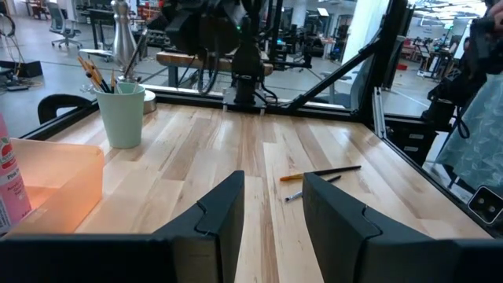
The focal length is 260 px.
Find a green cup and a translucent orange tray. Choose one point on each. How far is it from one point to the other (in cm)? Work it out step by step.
Green cup: pixel (121, 105), depth ~ 43.4 cm
Translucent orange tray: pixel (60, 166), depth ~ 34.3 cm
Offset in the image plane ~ 10.3 cm
Depth offset = 43.4 - 34.3 = 9.1 cm
Distance = sqrt(offset in the image plane**2 + depth offset**2) = sqrt(10.3**2 + 9.1**2) = 13.7 cm
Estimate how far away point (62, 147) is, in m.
0.333
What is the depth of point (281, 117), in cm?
74.6
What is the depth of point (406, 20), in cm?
67.0
